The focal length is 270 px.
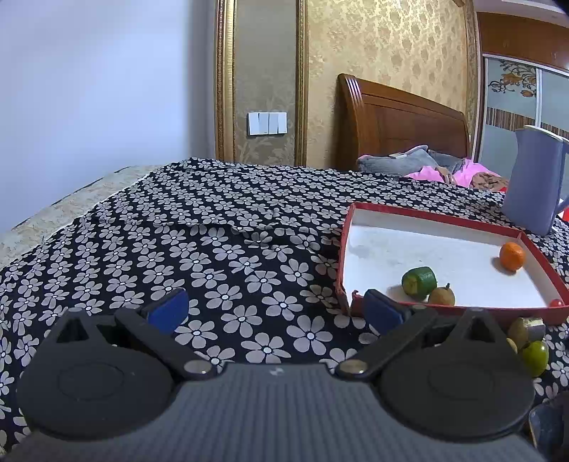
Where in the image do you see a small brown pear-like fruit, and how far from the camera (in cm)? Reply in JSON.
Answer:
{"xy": [441, 296], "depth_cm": 20.5}

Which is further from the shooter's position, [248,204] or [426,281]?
[248,204]

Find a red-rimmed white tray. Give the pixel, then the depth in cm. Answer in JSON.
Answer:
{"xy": [441, 218], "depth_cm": 33.4}

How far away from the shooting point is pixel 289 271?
281 mm

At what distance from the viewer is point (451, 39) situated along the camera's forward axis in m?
1.536

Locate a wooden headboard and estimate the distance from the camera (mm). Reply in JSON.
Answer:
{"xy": [398, 121], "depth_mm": 1325}

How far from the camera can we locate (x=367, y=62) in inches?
46.38

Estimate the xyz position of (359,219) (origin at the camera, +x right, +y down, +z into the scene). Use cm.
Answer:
(11.7, -1.0, 36.2)

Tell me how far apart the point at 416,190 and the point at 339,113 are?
0.802 meters

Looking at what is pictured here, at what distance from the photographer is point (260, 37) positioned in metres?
0.826

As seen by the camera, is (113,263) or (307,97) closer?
(113,263)

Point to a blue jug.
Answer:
(533,178)

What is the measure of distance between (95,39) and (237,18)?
518 millimetres

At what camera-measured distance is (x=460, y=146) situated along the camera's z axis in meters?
1.872

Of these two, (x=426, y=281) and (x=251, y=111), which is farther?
(x=251, y=111)

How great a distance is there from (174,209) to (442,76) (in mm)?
2311

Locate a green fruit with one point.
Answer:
[535,357]

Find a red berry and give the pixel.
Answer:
(556,303)

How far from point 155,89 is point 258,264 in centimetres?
82.7

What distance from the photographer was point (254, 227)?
36.3 centimetres

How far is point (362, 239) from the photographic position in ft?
1.103

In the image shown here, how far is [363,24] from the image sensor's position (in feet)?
3.511

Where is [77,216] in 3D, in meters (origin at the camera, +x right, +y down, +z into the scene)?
(-0.376, -0.018, 0.399)
